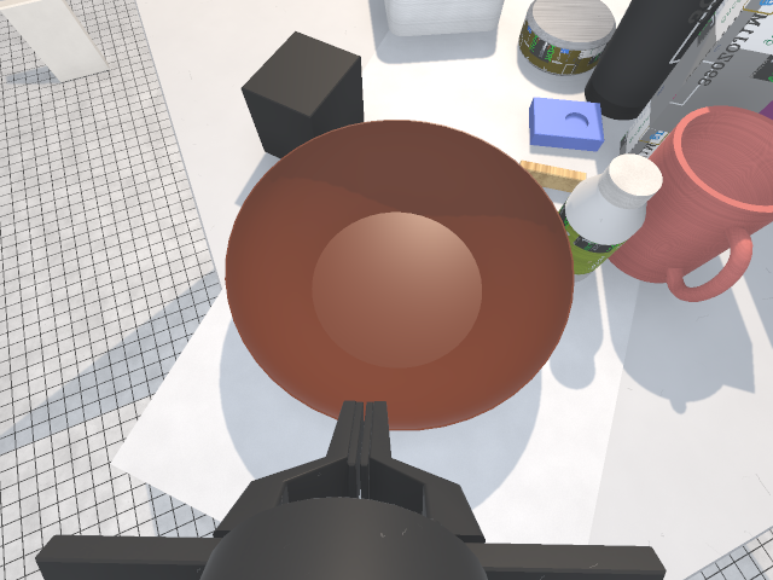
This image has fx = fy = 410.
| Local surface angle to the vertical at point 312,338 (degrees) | 50 |
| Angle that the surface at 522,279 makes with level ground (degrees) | 45 |
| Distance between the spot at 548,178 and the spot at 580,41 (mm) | 145 |
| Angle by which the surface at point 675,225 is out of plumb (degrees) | 0 |
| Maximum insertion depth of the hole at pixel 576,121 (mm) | 4 |
